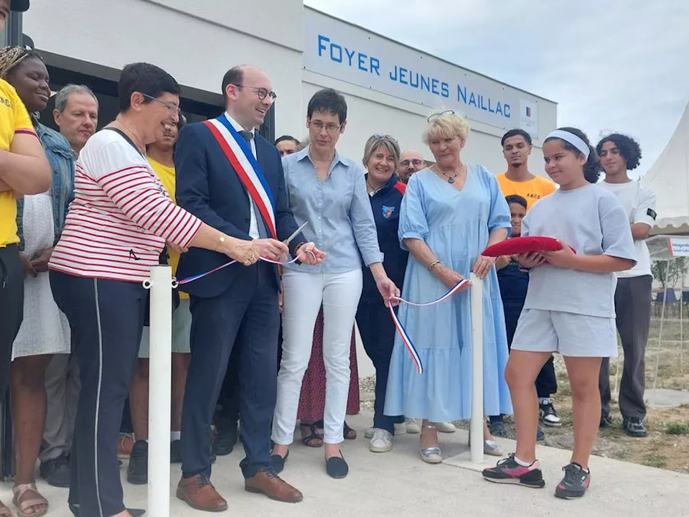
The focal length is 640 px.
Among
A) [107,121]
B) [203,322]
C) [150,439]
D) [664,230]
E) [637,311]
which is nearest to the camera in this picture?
[150,439]

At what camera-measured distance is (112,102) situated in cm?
558

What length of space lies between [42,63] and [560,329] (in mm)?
2819

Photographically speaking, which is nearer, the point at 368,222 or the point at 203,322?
the point at 203,322

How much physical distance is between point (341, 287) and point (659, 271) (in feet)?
13.6

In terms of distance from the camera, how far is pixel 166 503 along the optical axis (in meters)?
2.41

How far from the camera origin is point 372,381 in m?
6.88

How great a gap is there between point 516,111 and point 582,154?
6756 mm

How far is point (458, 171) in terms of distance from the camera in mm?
3977

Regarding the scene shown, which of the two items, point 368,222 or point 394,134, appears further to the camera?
point 394,134

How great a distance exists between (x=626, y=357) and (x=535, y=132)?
6.18 meters

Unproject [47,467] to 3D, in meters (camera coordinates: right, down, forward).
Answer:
(-1.49, 1.05, 3.21)

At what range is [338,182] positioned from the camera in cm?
367

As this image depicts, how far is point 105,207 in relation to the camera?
8.12ft

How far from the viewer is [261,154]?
10.5ft

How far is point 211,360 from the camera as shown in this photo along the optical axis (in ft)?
9.39

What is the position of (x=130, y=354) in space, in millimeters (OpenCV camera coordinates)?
(-833, 372, 2499)

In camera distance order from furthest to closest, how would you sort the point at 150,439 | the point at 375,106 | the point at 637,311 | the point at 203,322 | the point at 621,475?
the point at 375,106, the point at 637,311, the point at 621,475, the point at 203,322, the point at 150,439

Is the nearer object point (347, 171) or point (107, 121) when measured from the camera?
point (347, 171)

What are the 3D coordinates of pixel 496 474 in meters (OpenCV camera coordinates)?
(0.78, 1.11, 3.31)

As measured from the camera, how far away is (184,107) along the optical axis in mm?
5117

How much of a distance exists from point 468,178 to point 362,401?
2.68 meters

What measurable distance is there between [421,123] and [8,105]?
6351 millimetres
